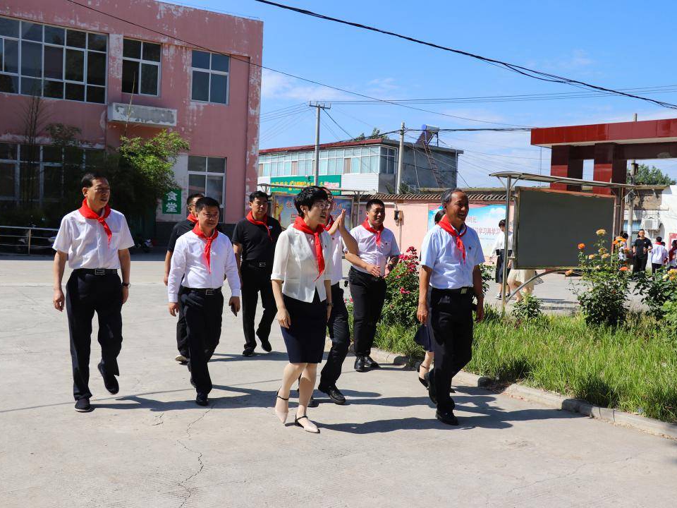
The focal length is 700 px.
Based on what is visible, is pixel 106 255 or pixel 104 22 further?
pixel 104 22

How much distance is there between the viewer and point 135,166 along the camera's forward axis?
25.8 meters

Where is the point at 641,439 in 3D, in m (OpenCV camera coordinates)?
(2.39, 1.47, 5.48)

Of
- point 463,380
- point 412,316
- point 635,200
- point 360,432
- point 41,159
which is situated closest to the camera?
point 360,432

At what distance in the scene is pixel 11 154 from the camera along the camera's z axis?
26.5 metres

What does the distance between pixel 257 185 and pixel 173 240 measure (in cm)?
1909

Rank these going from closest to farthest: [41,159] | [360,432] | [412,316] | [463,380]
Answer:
1. [360,432]
2. [463,380]
3. [412,316]
4. [41,159]

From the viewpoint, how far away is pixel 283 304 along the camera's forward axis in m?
5.35

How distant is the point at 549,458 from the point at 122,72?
26603 mm

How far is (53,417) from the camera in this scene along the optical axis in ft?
18.2

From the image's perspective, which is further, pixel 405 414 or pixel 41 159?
pixel 41 159

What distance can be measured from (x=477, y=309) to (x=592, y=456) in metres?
1.58

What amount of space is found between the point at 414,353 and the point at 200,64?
78.9ft

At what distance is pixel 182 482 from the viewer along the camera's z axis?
4.32m

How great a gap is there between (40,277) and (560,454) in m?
13.9

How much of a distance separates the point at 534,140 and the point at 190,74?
1432 centimetres

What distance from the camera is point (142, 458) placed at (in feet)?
15.4

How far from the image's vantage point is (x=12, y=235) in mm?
23659

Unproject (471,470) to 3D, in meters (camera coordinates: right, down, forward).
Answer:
(0.89, 1.45, 4.69)

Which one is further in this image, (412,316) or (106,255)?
(412,316)

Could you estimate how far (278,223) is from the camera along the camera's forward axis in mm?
8462

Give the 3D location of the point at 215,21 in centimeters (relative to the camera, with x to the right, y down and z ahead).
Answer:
(-511, -965, 2921)

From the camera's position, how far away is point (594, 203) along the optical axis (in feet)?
42.8
